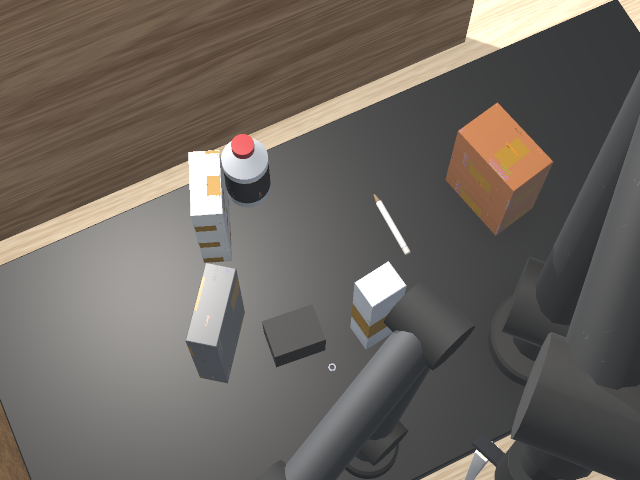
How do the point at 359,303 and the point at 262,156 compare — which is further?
the point at 262,156

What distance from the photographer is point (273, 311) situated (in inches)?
59.36

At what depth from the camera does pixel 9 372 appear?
1476 mm

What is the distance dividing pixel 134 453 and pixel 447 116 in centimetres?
64.4

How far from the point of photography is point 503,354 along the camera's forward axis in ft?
4.759

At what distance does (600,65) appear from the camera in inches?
64.80

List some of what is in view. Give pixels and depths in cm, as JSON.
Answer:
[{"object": "bottle", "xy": [246, 171], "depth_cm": 146.8}, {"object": "box", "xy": [210, 206], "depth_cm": 137.8}]

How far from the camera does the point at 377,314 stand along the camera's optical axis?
1360mm

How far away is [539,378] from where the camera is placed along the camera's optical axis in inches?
36.17

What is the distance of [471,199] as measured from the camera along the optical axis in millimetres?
1540

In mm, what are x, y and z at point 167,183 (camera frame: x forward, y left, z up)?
(2270, 309, 115)

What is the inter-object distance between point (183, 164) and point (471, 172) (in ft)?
3.076

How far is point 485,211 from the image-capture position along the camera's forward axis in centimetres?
152.4

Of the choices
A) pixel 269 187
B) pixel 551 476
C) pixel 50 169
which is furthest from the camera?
pixel 50 169

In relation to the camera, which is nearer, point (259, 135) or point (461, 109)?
point (461, 109)

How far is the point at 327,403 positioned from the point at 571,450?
572mm

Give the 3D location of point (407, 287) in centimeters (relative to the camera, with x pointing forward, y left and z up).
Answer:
(152.0, -11.9, -6.5)

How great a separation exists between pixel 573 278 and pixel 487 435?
0.310m
